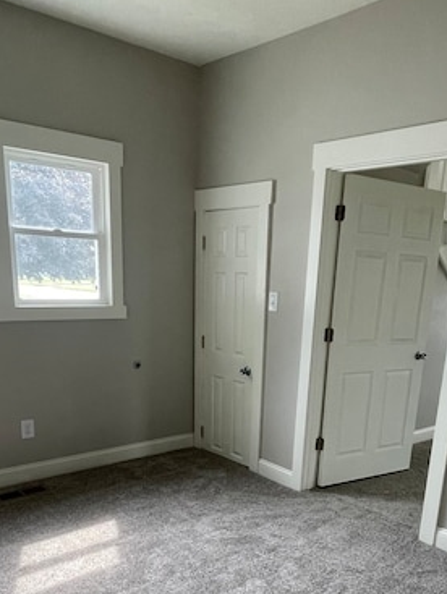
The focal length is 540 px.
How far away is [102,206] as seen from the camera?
4142 mm

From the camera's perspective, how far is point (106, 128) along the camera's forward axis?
4142mm

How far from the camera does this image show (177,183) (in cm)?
452

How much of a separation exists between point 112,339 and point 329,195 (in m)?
1.81

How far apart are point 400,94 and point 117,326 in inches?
91.6

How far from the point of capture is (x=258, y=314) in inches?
158

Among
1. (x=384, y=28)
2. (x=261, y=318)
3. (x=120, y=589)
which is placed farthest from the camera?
(x=261, y=318)

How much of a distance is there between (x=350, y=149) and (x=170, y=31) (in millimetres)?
1422

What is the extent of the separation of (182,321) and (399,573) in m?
2.65

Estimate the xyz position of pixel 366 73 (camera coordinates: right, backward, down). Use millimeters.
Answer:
(805, -3425, -1145)

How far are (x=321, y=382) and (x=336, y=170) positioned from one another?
1314 millimetres

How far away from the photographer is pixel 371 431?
390 centimetres

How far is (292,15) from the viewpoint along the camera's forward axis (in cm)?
365

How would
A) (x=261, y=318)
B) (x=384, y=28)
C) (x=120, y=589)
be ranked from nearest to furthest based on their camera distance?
(x=120, y=589) < (x=384, y=28) < (x=261, y=318)

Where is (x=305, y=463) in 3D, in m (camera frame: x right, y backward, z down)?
(0.58, -3.62, 1.19)

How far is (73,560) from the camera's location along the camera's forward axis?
8.46 feet

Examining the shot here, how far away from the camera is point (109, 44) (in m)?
4.18

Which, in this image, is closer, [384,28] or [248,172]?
[384,28]

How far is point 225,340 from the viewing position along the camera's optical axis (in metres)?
4.31

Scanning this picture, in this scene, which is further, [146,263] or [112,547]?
[146,263]

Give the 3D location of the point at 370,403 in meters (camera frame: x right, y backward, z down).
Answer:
(1.08, -3.89, 0.82)

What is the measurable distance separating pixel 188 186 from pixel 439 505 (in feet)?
9.89
